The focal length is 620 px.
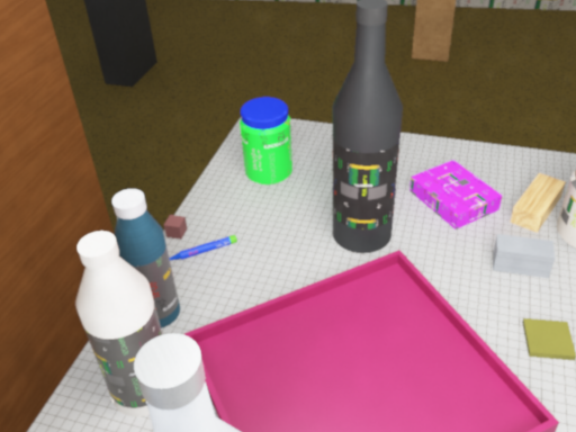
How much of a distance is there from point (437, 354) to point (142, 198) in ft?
1.109

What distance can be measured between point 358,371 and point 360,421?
5.5 centimetres

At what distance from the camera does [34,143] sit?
105.1 cm

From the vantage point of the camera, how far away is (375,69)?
0.625 m

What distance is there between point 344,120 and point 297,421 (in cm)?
30.6

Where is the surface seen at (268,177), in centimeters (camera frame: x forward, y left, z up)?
(86.0, 2.7, 5.4)

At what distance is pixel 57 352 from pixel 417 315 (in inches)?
32.38

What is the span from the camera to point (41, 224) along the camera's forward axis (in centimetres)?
110.6

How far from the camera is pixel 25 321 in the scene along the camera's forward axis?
110.9 centimetres

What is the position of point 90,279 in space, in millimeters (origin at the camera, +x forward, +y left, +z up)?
(505, 161, -52)

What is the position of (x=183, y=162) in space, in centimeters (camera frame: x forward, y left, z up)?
(257.0, 43.4, 22.4)

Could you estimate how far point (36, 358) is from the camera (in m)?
1.159

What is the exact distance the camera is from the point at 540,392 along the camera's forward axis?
0.604 metres

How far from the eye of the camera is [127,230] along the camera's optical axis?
60.2 cm

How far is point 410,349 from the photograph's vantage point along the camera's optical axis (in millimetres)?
646

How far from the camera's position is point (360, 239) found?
2.450ft

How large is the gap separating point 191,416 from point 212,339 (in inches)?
14.90
